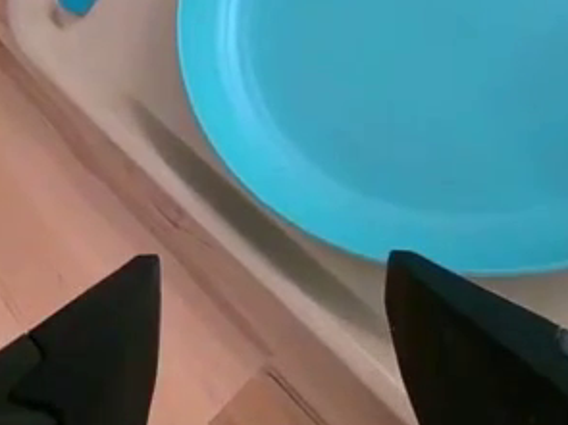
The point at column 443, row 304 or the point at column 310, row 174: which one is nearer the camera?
the point at column 443, row 304
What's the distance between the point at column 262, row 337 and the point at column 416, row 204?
0.088 m
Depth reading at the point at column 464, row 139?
0.266 m
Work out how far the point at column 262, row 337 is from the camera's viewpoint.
0.279 m
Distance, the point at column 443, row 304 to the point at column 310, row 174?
0.196 m
